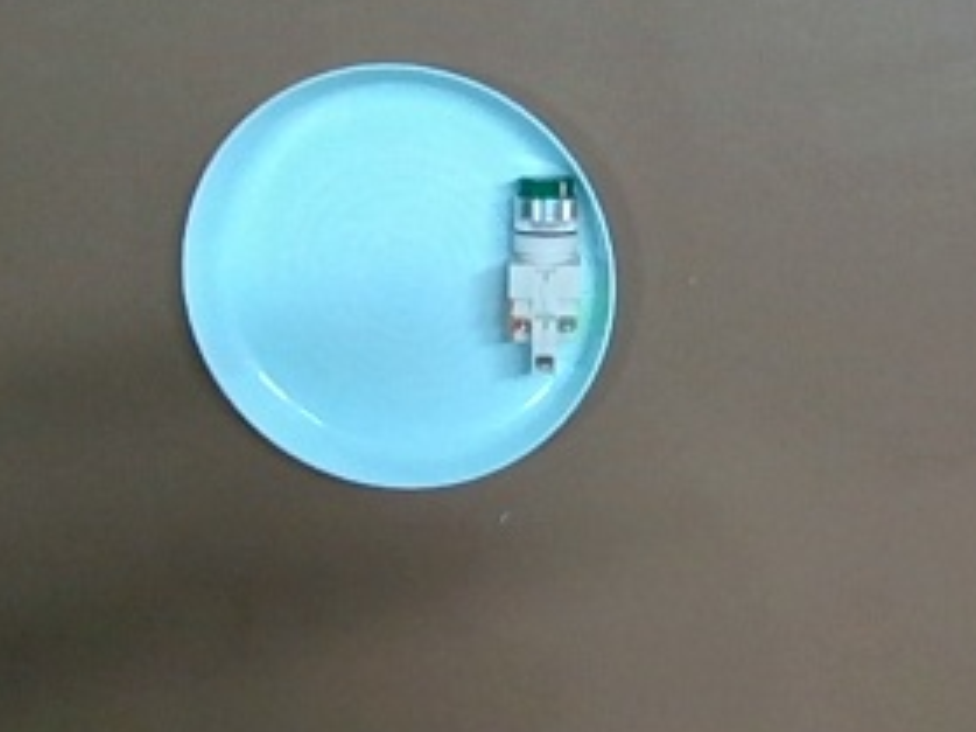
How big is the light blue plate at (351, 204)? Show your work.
True span ~ 18.6 cm
Edges: (183, 276), (613, 276)
Span in the image = 613 - 183 = 430 px
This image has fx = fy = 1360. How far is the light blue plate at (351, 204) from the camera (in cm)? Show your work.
Distance = focal length * true span / span in the image = 1360 * 18.6 / 430 = 58.8 cm
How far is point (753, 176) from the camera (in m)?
0.585
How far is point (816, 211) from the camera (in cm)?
59.0
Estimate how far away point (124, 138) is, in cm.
57.6
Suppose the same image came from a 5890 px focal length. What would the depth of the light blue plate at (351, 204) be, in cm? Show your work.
Distance = focal length * true span / span in the image = 5890 * 18.6 / 430 = 254.8 cm
